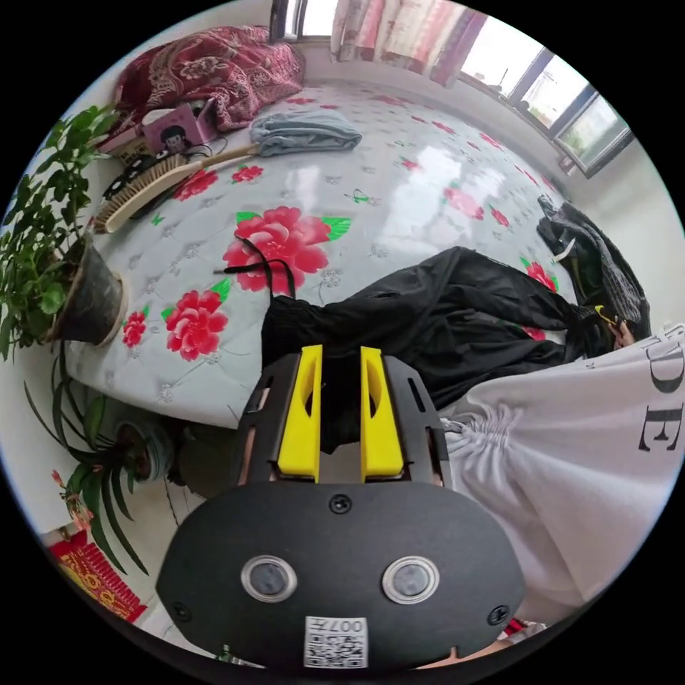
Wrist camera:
Judging from the image, how far is the point at [486, 257] from the point at [404, 186], in inches?
10.4
Find which of the point at [506, 356] and the point at [424, 187] lies farther from the camera.
point at [424, 187]
Straight-line distance, the point at [242, 200] to the point at [424, 187], in inches?
17.7
Give me the range from the camera to the point at [404, 186]. [inches]
15.4
